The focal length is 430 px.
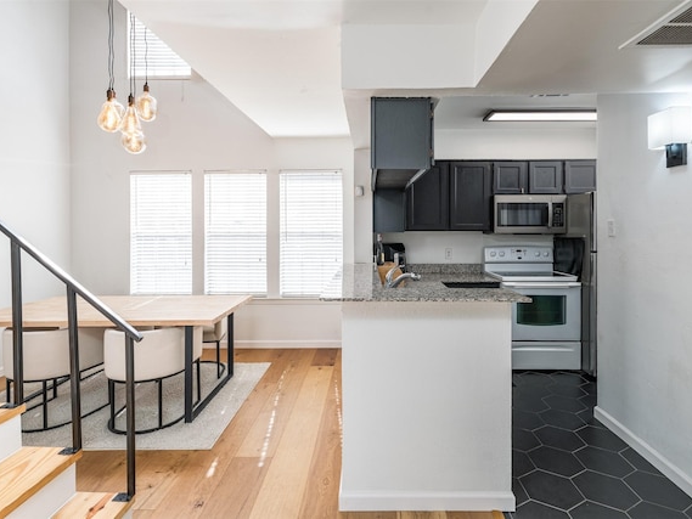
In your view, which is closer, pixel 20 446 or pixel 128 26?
pixel 20 446

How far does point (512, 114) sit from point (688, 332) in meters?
2.50

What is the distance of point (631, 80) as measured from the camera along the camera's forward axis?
2148 millimetres

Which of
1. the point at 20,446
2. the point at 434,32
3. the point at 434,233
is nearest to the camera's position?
the point at 20,446

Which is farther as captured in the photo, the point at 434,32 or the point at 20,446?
the point at 434,32

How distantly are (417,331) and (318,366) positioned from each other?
2.54 meters

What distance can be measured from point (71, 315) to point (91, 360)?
5.45 ft

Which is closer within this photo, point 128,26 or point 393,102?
point 393,102

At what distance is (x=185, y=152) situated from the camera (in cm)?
497

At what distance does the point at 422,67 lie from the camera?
2.24m

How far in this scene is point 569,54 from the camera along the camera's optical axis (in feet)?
5.98

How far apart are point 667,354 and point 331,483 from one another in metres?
1.92

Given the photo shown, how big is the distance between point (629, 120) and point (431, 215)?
2.06m

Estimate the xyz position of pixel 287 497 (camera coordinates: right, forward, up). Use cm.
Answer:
(-29, 212, -118)

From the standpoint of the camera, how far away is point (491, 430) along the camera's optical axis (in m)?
2.03

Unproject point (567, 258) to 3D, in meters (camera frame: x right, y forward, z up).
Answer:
(2.25, 4.41, 0.01)

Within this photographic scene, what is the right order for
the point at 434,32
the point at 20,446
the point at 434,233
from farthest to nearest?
the point at 434,233 → the point at 434,32 → the point at 20,446

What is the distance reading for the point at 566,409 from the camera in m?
3.24

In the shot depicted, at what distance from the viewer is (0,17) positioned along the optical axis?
3927 mm

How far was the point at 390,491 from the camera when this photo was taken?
6.68ft

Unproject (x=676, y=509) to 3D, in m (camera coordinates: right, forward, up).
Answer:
(1.55, 2.04, -1.17)

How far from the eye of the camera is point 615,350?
2814 millimetres

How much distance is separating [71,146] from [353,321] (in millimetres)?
4634
